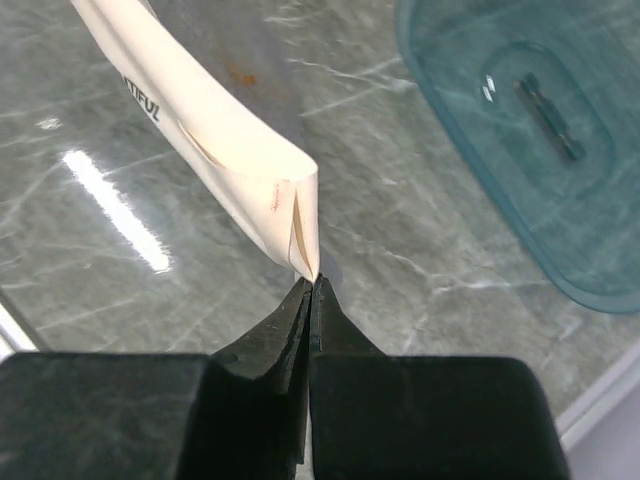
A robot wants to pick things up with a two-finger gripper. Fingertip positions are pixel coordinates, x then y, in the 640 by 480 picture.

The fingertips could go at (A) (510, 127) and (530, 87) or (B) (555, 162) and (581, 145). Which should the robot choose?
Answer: B

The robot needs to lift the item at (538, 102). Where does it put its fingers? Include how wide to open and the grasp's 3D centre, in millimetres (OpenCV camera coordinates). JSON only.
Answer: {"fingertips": [[538, 142], [556, 101]], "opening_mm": 50, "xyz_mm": [233, -123, 413]}

